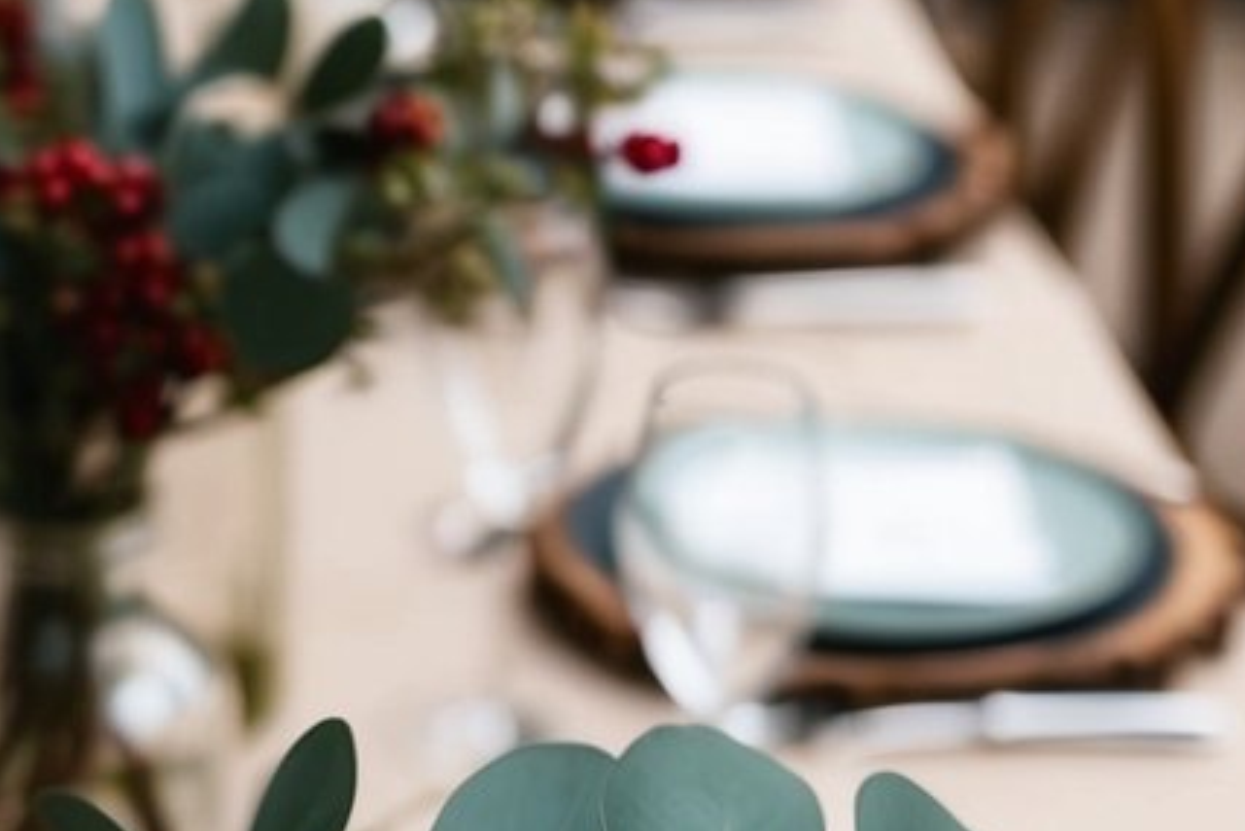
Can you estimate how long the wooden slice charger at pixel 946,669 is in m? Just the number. 0.27
